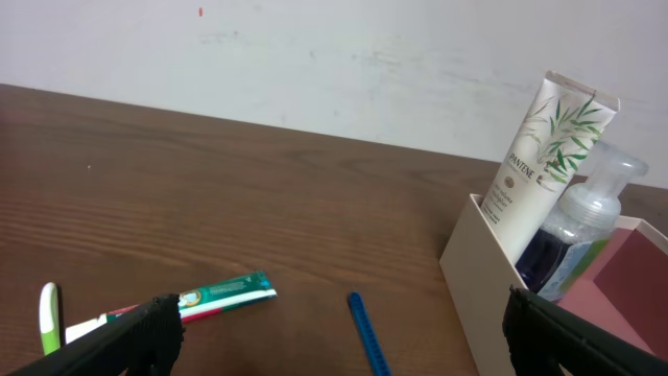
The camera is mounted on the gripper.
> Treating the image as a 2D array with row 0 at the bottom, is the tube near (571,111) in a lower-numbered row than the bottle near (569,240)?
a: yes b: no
b
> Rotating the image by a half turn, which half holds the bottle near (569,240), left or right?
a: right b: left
b
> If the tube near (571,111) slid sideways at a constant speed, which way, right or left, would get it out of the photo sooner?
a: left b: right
b
